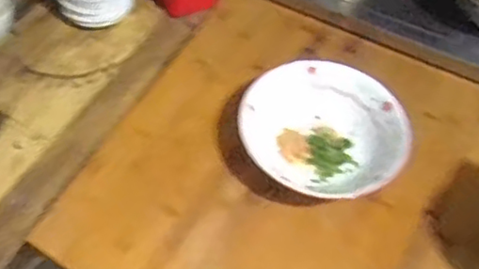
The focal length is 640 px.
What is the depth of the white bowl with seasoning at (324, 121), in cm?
73.8
